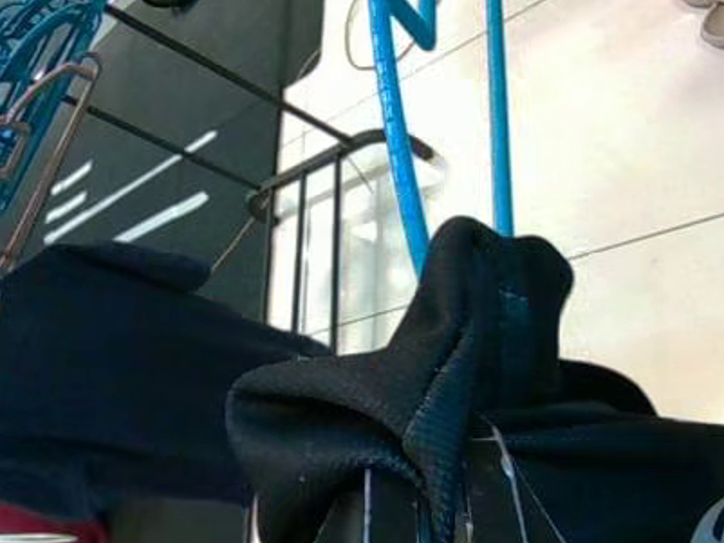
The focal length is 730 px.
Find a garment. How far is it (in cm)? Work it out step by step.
Location: (58, 451)
Edge pixels: (69, 516), (188, 261)
Size in pixels = sqrt((188 - 69)^2 + (516 - 261)^2) = 281 px
Physical size: about 38.0 cm
Distance from the camera = focal length * physical size / size in pixels = 730 * 38.0 / 281 = 98.7 cm
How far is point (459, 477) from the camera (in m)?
0.09
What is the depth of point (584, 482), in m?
0.12
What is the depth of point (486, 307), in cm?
12.2
